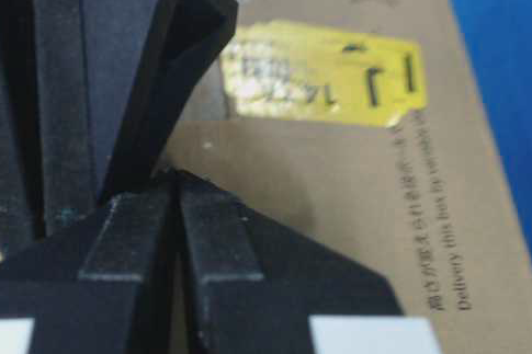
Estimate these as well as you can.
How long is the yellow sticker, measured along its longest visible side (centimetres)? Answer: Approximately 6.0 cm
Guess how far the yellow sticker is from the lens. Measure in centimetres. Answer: Approximately 20.4 cm
